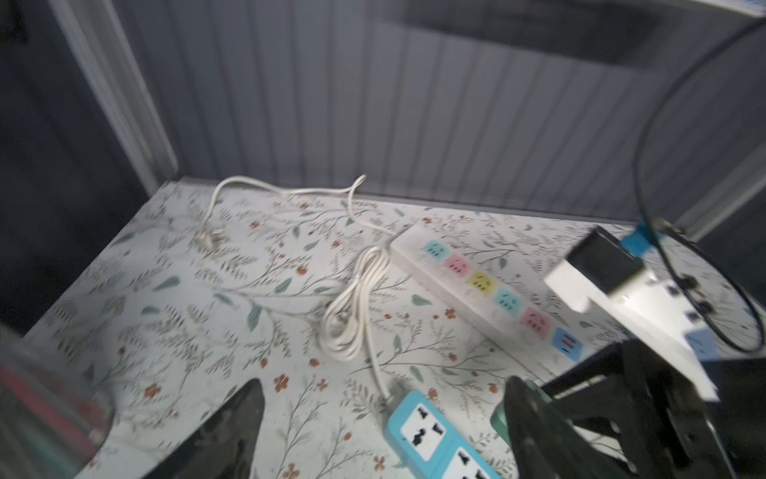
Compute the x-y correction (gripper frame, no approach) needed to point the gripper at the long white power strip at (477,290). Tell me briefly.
Go 14.1cm to the right and 14.9cm down.
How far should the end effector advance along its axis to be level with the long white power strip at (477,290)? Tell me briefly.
Something like 25.6cm.
